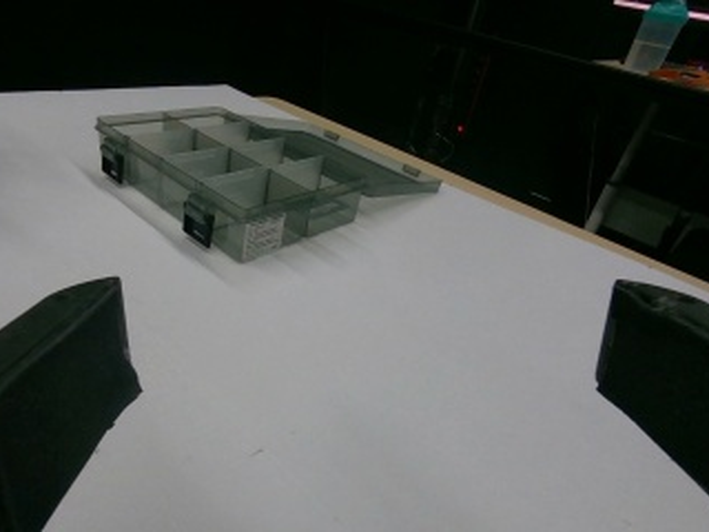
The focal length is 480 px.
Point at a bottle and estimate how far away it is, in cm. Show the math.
Position in the image: (654, 34)
Edges: (640, 26), (672, 44)
Apparent span = sqrt((672 - 640)**2 + (44 - 26)**2) = 37 px
Real span ~ 8.4 cm
Distance = focal length * real span / apparent span = 480 * 8.4 / 37 = 109.0 cm
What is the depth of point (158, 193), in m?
0.37
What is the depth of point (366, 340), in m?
0.28
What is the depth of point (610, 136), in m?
1.62
